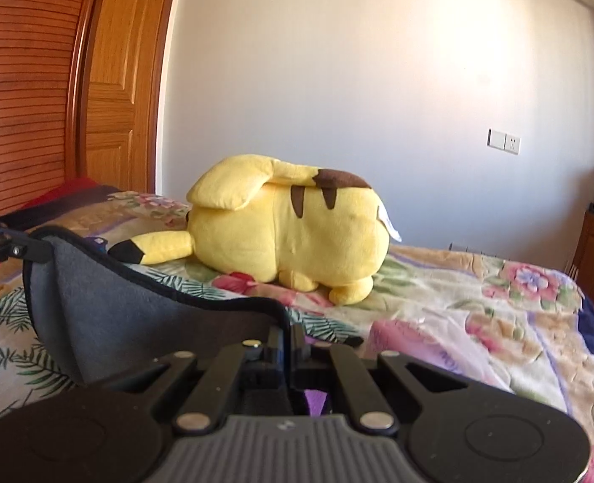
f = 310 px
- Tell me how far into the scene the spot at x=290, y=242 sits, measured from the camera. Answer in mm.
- Seen from the camera, the spot at x=290, y=242 lies at a depth of 518 millimeters.
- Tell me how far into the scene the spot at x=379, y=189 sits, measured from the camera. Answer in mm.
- Seen from the camera, the spot at x=379, y=189 lies at a depth of 1415 millimeters.
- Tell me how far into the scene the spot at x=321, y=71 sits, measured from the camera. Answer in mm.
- Seen from the camera, the spot at x=321, y=71 lies at a depth of 1331 millimeters.
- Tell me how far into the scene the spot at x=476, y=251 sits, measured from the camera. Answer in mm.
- Seen from the camera, the spot at x=476, y=251 lies at a depth of 1331 millimeters.
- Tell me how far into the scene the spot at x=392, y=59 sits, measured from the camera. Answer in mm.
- Seen from the camera, the spot at x=392, y=59 lies at a depth of 1215 millimeters.
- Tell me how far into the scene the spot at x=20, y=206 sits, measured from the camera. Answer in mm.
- Seen from the camera, the spot at x=20, y=206 lies at a depth of 581 millimeters.
